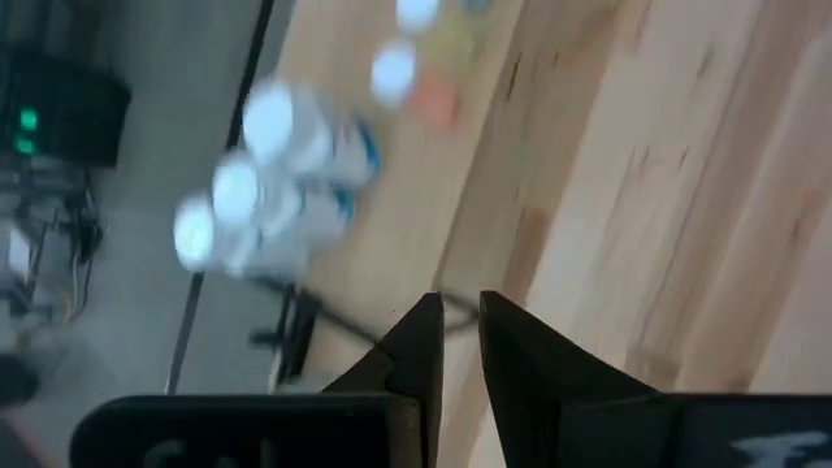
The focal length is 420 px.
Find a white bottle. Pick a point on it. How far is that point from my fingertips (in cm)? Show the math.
Where the fingertips would meet: pixel (459, 312), depth ≈ 11.0 cm
White bottle: pixel (304, 137), depth ≈ 23.8 cm
Forward = object depth − fingertip depth = 23.8 − 11.0 = 12.8 cm
Right of the fingertips ≈ -7.5 cm
Down from the fingertips ≈ -7.6 cm
Total distance = √(forward² + right² + down²) = √(12.8² + (-7.5)² + (-7.6)²) = 16.7 cm
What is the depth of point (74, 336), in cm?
225.1
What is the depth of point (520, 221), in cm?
39.7
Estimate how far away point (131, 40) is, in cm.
215.3
